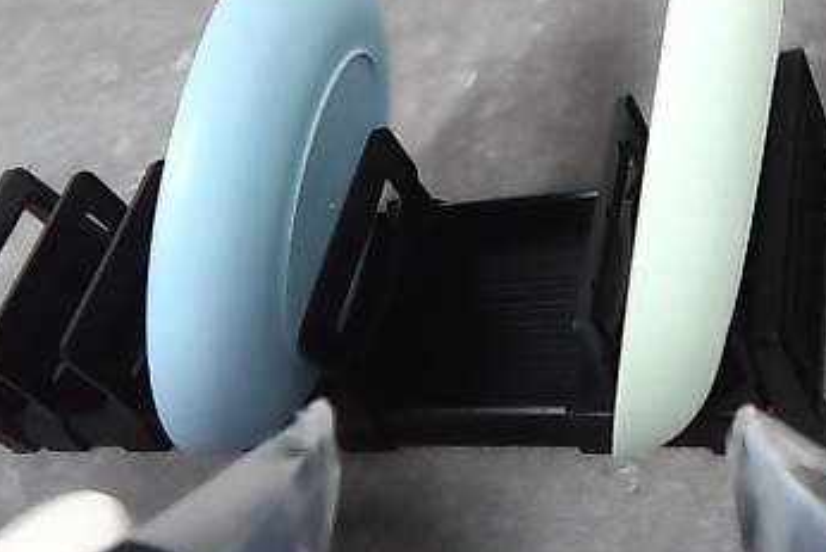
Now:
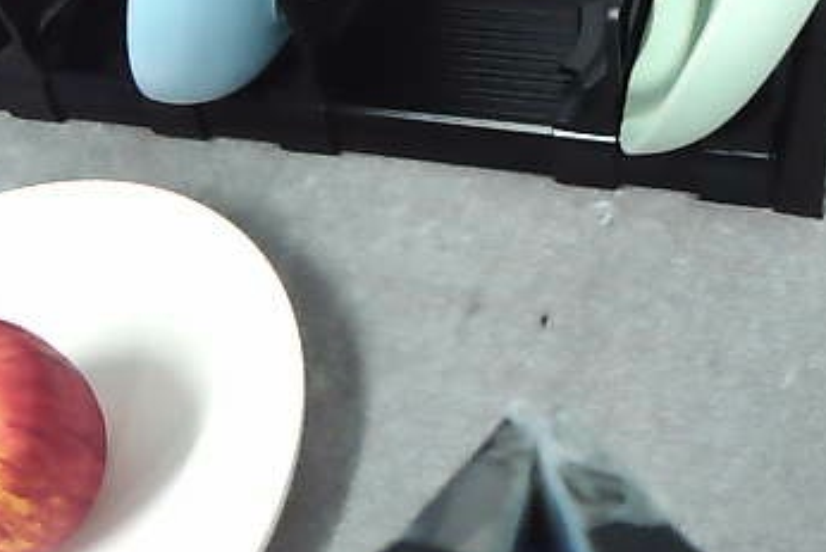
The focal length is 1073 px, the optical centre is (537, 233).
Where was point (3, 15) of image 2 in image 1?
[94, 382]
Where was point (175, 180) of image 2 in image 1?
hidden
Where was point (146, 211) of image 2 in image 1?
hidden
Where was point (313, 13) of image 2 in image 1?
[337, 344]
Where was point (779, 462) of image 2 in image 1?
out of view
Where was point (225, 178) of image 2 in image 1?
hidden
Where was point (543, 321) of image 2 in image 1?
out of view
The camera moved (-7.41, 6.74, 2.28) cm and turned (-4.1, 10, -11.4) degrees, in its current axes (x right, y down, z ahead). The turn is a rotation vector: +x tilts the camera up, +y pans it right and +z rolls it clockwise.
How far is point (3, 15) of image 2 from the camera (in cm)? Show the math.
In image 1: (94, 382)
Lens distortion: small
Without the rotation = (94, 382) rotated by (4.1, -10, 11.4) degrees = (-157, 197)
Shift in y = 197 − 15 = 182 px
Pixels from centre = 197 − 233 = -36 px
Depth = (focal length × move down − pixels from centre × move ahead) ÷ shift = (1073 × 6.74 − (-36) × 2.28) ÷ 182 = (7232.02 − (-82.08)) ÷ 182 = 7314.1 ÷ 182 = 40.2 cm
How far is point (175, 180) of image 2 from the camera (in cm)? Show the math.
In image 1: hidden, so can't triangulate
Estimated depth ≈ 41.7 cm
